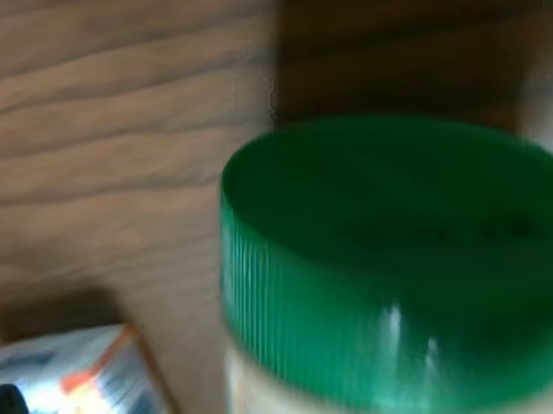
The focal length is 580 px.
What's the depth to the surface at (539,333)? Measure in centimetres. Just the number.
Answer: 8.3
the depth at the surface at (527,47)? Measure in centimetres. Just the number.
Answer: 11.7
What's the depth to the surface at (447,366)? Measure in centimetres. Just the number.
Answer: 8.2
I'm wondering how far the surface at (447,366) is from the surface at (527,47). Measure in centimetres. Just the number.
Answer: 7.1
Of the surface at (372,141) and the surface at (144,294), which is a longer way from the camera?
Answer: surface at (144,294)
